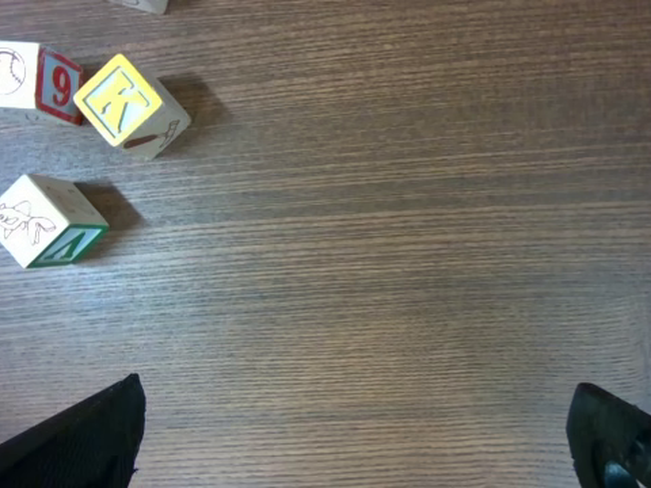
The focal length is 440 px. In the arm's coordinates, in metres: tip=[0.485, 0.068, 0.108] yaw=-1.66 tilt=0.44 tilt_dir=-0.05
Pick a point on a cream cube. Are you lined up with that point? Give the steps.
Cream cube: pixel (25, 79)
Spot straight below the gripper: (362, 318)
Gap right in the picture ≈ -0.147 m
Gap up in the picture ≈ 0.106 m
Picture right, in the arm's axes = (cos(yaw), sin(yaw)) = (cos(-1.66), sin(-1.66)) = (-0.089, -0.996)
Picture up, in the arm's axes = (-sin(yaw), cos(yaw)) = (0.996, -0.089)
Move = gap right × picture right + gap up × picture up = -0.147 × (-0.089, -0.996) + 0.106 × (0.996, -0.089) = (0.119, 0.137) m
Goal = tip + move = (0.485, 0.068) + (0.119, 0.137) = (0.604, 0.205) m
Distance to move = √(0.119² + 0.137²) = 0.181 m
Lined up (within 0.02 m)? 0.181 ≥ 0.02, so no
